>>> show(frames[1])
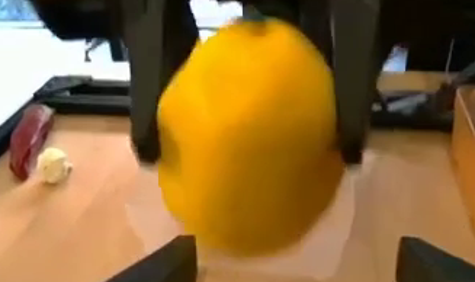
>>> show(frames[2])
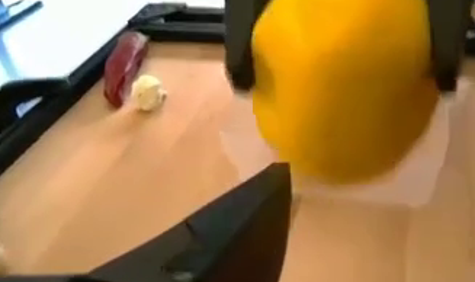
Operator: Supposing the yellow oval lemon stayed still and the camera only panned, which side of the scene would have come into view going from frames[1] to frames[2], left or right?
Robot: left
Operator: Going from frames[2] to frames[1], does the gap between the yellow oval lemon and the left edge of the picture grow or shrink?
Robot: shrink
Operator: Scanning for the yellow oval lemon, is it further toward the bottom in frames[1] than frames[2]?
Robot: yes
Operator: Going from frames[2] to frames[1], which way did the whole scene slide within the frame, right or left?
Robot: left
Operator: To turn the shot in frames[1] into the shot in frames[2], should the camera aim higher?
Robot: no
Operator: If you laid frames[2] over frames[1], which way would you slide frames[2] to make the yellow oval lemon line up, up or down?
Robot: down
